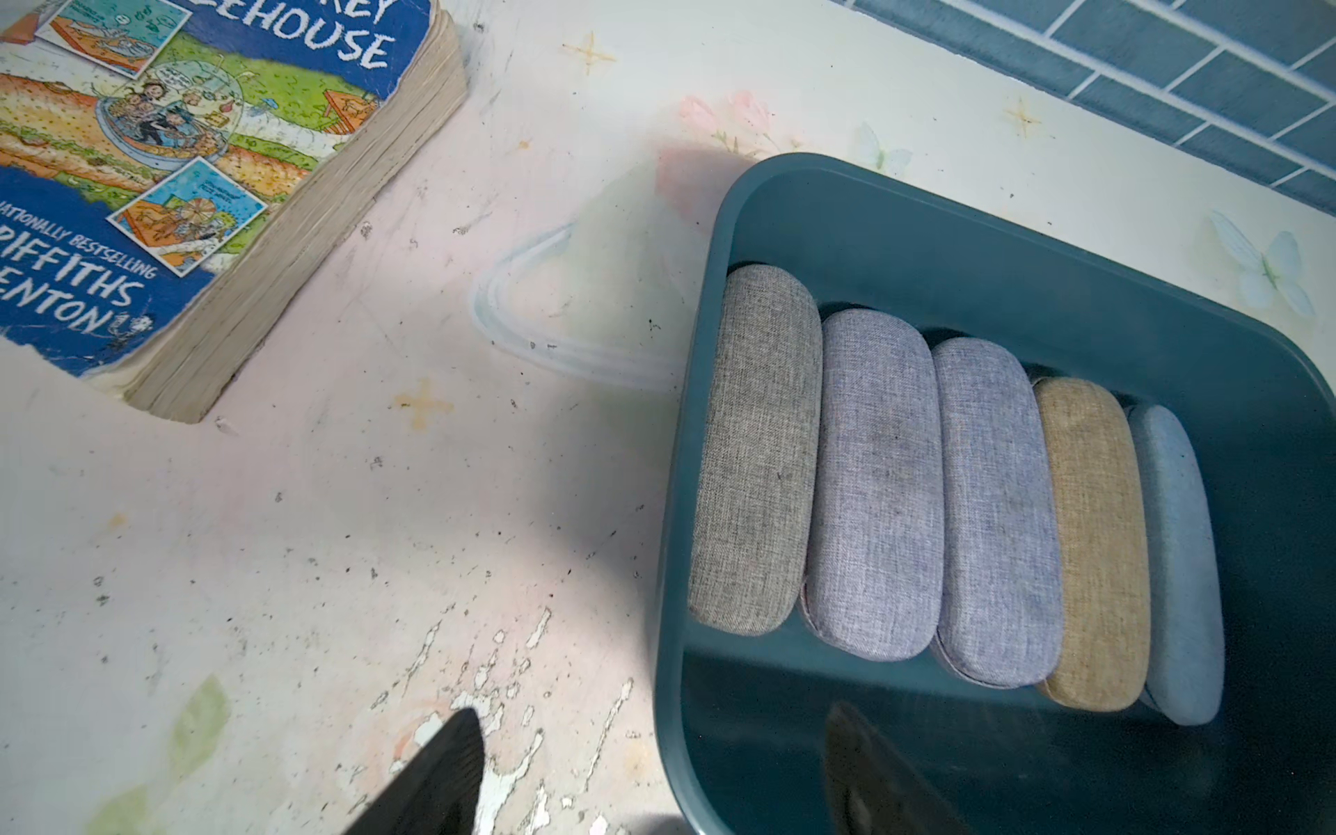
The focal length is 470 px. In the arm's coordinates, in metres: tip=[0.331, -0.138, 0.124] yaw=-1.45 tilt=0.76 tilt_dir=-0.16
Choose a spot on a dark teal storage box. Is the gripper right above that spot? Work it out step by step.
Dark teal storage box: at (976, 289)
Spot straight below the gripper: (585, 634)
Offset right in the picture: about 0.186 m
Offset up in the picture: about 0.155 m
Picture right, in the arm's axes = (cos(yaw), sin(yaw)) = (cos(-1.45), sin(-1.45)) = (0.121, -0.993)
Picture up, in the arm's axes = (-sin(yaw), cos(yaw)) = (0.993, 0.121)
Move = offset right * picture right + offset up * picture up = 0.186 * (0.121, -0.993) + 0.155 * (0.993, 0.121) = (0.176, -0.166) m
Target = tip + move = (0.331, -0.138) + (0.176, -0.166) = (0.507, -0.304) m
Length of the move = sqrt(0.176^2 + (-0.166)^2) = 0.242 m
Lined up (within 0.02 m)? 0.242 >= 0.02, so no
